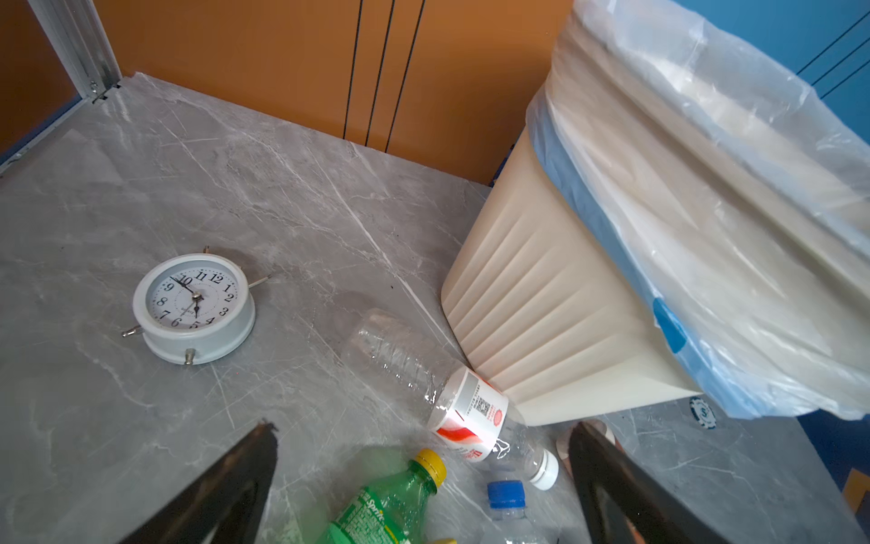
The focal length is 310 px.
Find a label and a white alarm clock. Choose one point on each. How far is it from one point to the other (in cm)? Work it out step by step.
Label: pixel (469, 427), depth ≈ 26.7 cm
White alarm clock: pixel (195, 312), depth ≈ 26.0 cm
Gap across the image ≈ 25.4 cm
Depth gap = 26.7 - 26.0 = 0.7 cm
Distance = √(gap across the image² + depth gap²) = √(25.4² + 0.7²) = 25.4 cm
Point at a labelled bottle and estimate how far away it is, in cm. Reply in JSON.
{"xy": [406, 367], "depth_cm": 29.3}
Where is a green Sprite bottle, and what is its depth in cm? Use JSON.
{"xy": [382, 518], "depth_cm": 22.0}
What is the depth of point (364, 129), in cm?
50.8
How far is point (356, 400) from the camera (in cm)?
30.3
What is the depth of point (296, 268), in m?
0.36
